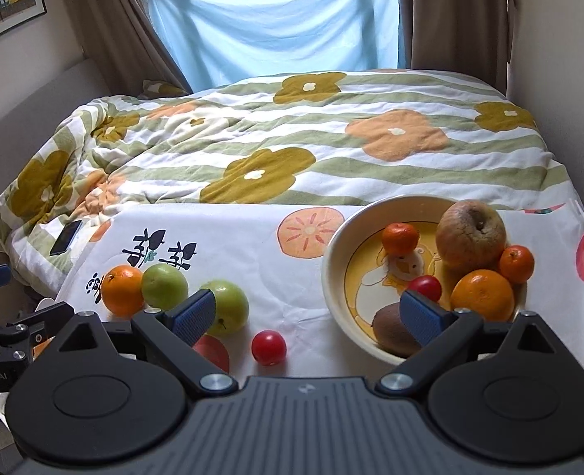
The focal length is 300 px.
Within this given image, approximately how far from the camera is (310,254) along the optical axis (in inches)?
13.29

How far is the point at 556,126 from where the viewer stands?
2.360 feet

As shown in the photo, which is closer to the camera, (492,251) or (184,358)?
(184,358)

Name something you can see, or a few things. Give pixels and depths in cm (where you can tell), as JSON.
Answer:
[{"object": "dark phone", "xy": [66, 237], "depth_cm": 75.9}, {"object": "cream bowl", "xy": [336, 255], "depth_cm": 29.7}, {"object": "small red tomato", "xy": [269, 347], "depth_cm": 25.0}, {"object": "brownish apple", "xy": [471, 233], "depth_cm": 23.6}, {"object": "kiwi", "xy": [395, 328]}]

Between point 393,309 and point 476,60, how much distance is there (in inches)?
54.99

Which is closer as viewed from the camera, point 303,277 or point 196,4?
point 303,277

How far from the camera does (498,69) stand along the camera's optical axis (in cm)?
98.7

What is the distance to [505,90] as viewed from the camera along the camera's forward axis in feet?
3.379

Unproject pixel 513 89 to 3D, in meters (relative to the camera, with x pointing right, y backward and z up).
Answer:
(0.973, -0.975, 0.641)

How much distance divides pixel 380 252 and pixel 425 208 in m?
0.074

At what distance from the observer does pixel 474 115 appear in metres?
0.787

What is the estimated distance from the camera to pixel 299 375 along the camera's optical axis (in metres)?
0.250

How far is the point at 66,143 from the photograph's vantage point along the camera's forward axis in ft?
2.700

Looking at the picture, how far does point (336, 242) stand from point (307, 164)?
18.93 inches

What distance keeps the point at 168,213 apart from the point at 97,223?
540 millimetres

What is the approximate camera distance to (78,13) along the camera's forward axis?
1.043m

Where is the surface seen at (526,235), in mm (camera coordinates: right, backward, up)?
(279, -288, -1)

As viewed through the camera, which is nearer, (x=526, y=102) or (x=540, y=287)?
(x=540, y=287)
